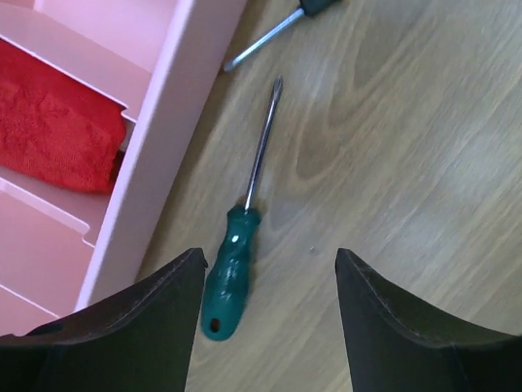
Query: If the pink plastic compartment tray at [156, 107] were pushed a little toward the right edge of the frame, would it get farther from the centre?
Result: no
Query: Is the pixel column number of the pink plastic compartment tray at [156, 107] higher than that of the image's centre column?
Result: no
